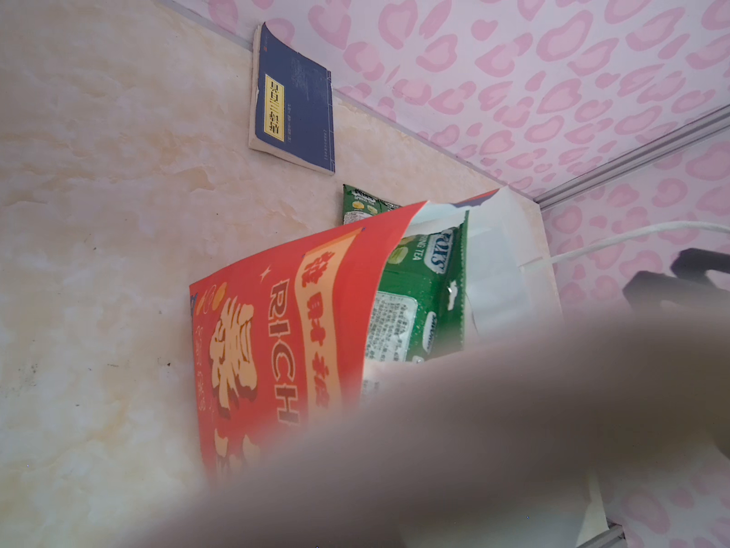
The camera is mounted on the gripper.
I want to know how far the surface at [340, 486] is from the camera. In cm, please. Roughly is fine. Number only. 13
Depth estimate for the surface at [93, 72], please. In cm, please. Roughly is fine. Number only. 31
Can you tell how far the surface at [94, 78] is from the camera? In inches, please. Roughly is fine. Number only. 12
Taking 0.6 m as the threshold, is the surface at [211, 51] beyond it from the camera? no
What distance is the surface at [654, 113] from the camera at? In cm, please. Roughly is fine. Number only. 65
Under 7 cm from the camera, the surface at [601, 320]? no
